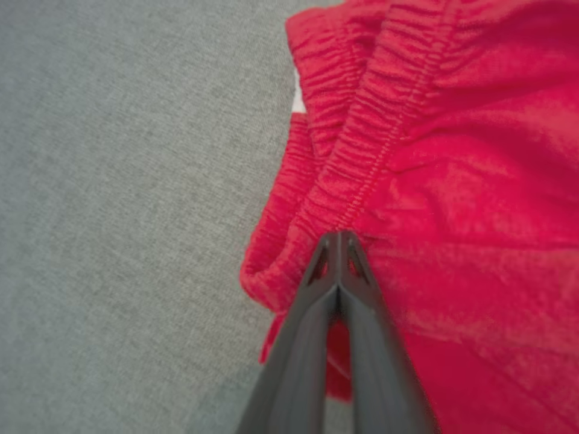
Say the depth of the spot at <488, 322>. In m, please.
0.088 m.

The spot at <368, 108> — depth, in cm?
9.5 cm.

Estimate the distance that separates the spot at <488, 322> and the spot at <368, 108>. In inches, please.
3.1 in.

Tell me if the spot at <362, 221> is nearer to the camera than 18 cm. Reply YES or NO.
YES.

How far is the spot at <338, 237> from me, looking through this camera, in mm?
91 mm.

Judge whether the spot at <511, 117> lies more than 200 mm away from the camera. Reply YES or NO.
NO.

